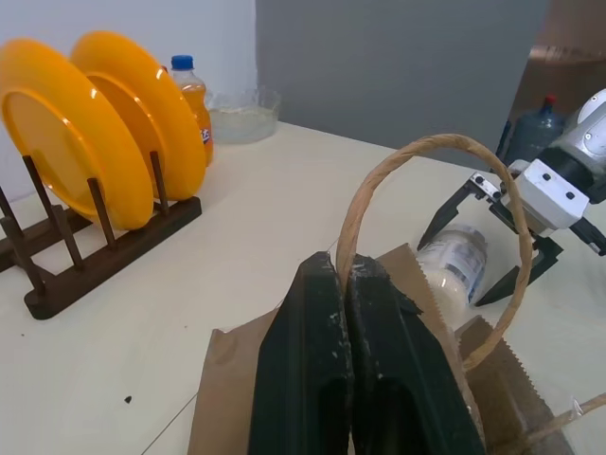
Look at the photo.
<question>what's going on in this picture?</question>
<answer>a dark gripper holds the twisted handle of a brown paper bag over a pale table, with yellow-orange plates in a rack on the left and another robot gripper around a jar on the right.</answer>
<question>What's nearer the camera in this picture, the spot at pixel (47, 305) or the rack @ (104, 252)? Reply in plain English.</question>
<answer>The spot at pixel (47, 305) is nearer.</answer>
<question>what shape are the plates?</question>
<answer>round</answer>
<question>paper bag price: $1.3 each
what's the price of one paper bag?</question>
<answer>one paper bag is $1.3.</answer>
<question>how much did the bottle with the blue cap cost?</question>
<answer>i can't tell its price from the photo.</answer>
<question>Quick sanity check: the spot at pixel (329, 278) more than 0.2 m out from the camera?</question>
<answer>nope</answer>
